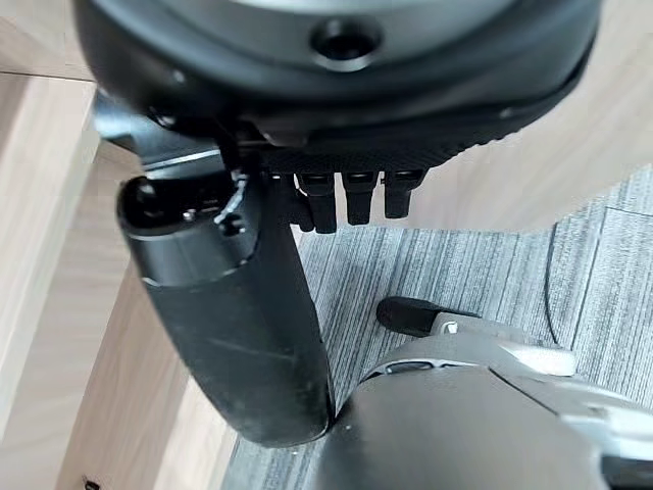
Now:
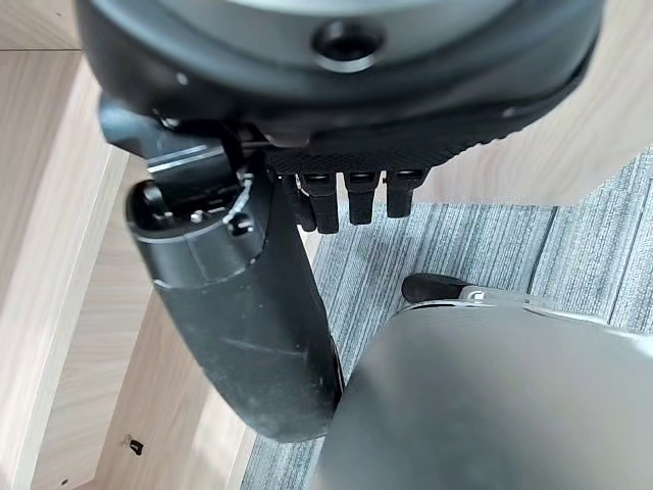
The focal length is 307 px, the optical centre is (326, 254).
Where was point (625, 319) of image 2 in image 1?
[587, 341]
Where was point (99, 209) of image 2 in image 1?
[46, 250]
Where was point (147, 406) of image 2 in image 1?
[103, 445]
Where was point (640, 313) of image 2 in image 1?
[600, 336]
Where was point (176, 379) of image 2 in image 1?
[136, 414]
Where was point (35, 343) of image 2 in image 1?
out of view
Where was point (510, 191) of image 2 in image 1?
[479, 219]
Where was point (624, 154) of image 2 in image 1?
[587, 193]
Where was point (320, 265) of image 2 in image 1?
hidden
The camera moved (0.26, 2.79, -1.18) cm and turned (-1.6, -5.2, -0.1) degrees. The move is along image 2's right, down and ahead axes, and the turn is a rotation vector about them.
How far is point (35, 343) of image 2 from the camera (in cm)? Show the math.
Match in image 1: out of view, so can't triangulate
Estimated depth ≈ 27.1 cm
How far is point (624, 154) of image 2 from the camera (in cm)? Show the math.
Match in image 1: (587, 193)
Lens distortion: small
With the camera's turn undone = (587, 193) rotated by (1.6, 5.2, 0.1) degrees = (641, 179)
Shift in y = 179 - 154 = 25 px
Pixels from centre = 179 - 254 = -75 px
Depth = (focal length × move down - pixels from centre × move ahead) / shift = (307 × 2.79 - (-75) × (-1.18)) / 25 = (856.53 - 88.5) / 25 = 768.03 / 25 = 30.7 cm
